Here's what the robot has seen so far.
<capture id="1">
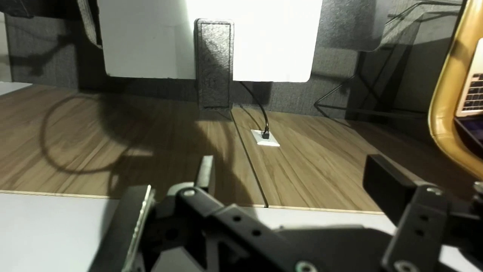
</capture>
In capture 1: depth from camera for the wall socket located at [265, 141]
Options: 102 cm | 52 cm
102 cm
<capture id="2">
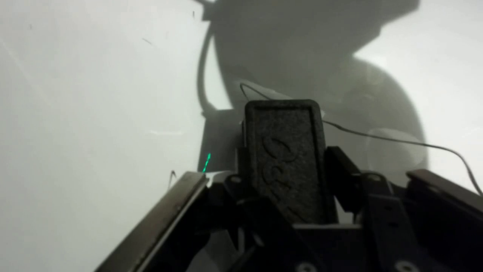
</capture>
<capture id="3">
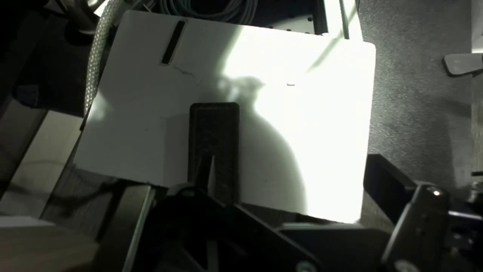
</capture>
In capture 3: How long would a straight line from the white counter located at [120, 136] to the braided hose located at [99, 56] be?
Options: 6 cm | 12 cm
12 cm
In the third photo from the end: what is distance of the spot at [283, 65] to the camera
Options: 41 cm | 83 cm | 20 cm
41 cm
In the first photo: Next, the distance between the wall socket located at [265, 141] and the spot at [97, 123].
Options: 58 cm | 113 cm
58 cm
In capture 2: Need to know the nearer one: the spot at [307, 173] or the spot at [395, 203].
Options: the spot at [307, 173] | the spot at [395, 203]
the spot at [395, 203]
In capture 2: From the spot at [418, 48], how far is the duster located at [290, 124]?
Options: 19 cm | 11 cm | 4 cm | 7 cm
19 cm
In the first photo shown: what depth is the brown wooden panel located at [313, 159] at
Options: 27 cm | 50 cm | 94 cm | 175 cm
94 cm
